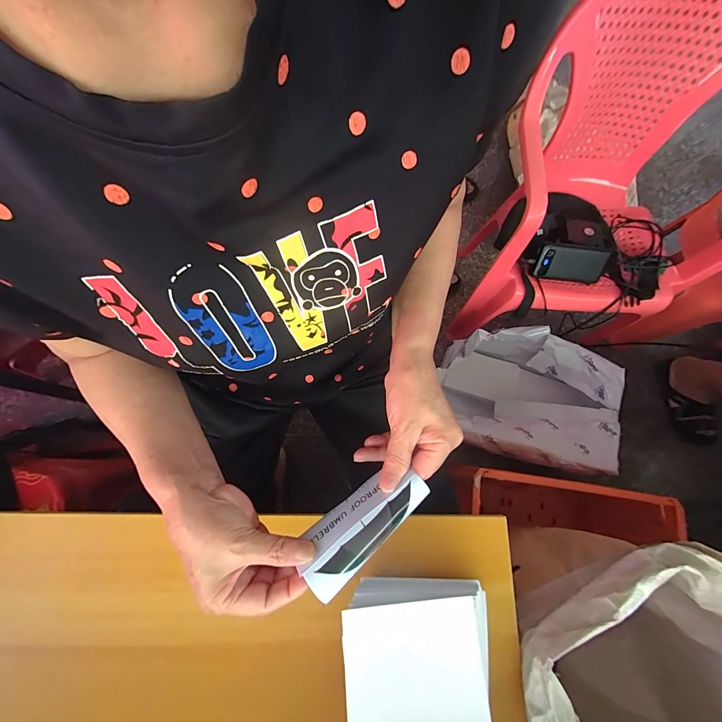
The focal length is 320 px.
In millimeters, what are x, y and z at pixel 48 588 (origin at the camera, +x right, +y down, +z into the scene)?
(-332, 241, 337)

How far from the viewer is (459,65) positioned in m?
0.160

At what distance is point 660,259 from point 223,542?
0.942 metres

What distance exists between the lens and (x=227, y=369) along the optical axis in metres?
0.272

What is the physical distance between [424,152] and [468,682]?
1.400 feet

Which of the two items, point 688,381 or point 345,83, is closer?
point 345,83

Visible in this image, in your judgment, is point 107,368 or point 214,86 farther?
point 107,368

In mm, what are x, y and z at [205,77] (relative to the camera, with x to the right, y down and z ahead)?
(-60, -109, 123)

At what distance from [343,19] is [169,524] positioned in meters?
0.327

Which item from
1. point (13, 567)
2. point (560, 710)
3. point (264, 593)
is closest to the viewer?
point (264, 593)

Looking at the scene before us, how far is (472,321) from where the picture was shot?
2.607ft

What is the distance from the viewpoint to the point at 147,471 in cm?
27.1

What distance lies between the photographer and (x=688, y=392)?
3.078ft

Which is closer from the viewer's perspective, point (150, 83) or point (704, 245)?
point (150, 83)

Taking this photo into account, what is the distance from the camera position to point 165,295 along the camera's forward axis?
20.1 cm

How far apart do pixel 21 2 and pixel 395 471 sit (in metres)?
0.298

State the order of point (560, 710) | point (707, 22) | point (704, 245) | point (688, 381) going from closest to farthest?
point (560, 710), point (707, 22), point (704, 245), point (688, 381)

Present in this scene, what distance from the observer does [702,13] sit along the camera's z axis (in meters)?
0.523

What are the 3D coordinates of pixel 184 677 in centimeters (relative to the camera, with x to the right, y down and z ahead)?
(-17.8, 31.9, 32.1)

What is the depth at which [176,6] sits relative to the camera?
110 millimetres

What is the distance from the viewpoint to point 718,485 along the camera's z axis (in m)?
0.924

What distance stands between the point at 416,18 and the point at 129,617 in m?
0.537

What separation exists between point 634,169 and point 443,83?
33.23 inches
